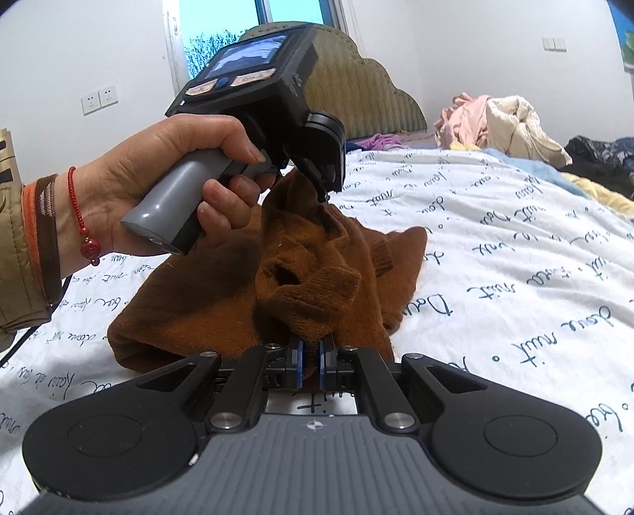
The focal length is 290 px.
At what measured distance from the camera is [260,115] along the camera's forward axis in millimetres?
172

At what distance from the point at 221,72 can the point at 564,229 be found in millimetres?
352

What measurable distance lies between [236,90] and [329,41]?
1.758 metres

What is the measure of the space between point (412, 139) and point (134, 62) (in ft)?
5.113

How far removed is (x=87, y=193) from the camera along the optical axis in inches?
4.76

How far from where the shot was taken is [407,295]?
0.681 ft

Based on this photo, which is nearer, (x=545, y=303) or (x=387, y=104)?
(x=545, y=303)

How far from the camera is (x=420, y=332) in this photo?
18.2cm

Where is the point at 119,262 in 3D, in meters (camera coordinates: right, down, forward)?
(-0.305, -0.004, 0.390)

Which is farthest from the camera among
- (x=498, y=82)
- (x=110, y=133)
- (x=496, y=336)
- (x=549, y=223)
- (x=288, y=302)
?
(x=498, y=82)

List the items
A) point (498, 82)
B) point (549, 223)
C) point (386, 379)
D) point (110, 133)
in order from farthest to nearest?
point (498, 82) → point (110, 133) → point (549, 223) → point (386, 379)

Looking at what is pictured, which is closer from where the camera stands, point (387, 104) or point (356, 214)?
point (356, 214)

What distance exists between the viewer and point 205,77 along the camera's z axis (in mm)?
181

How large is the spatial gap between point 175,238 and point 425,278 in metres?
0.190

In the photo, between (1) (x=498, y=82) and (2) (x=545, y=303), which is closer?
(2) (x=545, y=303)

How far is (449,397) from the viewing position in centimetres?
6.1

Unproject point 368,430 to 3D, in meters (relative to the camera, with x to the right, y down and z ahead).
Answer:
(0.011, 0.034, 0.054)

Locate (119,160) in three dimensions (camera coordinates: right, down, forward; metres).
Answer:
(-0.104, -0.056, 0.126)

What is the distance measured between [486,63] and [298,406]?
7.718 ft

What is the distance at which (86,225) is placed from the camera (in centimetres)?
12.5

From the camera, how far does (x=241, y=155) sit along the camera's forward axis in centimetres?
16.0

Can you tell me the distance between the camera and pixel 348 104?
5.288 feet

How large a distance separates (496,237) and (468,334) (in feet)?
0.466
